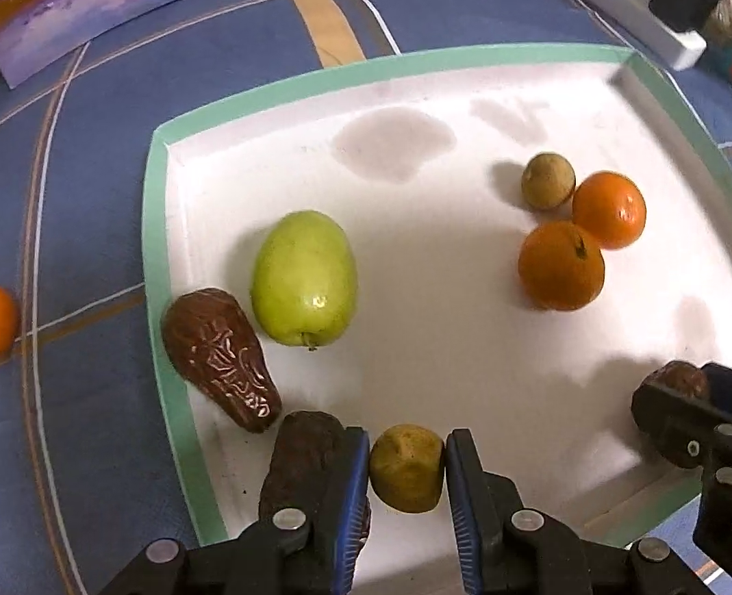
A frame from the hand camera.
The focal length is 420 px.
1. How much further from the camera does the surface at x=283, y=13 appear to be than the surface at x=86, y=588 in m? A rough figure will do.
roughly 0.12 metres
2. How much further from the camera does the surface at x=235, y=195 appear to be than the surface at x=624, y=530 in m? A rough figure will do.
roughly 0.08 metres
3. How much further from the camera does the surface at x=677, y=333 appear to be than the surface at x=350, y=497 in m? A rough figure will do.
roughly 0.07 metres
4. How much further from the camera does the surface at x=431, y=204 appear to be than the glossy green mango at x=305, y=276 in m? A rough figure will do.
roughly 0.05 metres
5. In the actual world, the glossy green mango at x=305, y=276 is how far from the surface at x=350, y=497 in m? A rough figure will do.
roughly 0.07 metres
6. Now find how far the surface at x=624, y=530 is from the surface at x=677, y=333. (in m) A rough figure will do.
roughly 0.10 metres
